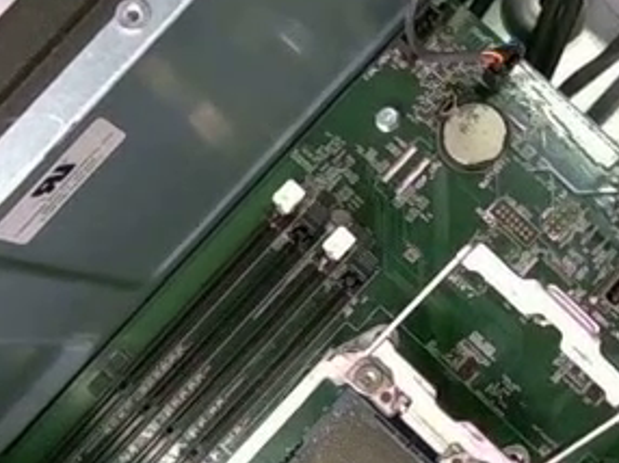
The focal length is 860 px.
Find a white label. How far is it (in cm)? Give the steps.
Pixel: (27, 219)
Edge pixels: (6, 241), (114, 125)
Size in pixels = √((114 − 6)² + (241 − 125)²) = 158 px
True size ≈ 3.0 cm
Distance from the camera = focal length × true size / size in pixels = 860 × 3.0 / 158 = 16.3 cm
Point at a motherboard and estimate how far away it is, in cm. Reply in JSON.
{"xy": [455, 230], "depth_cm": 27.2}
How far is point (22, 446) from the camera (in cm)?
26.8
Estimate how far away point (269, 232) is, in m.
0.27
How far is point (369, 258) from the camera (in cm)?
26.5
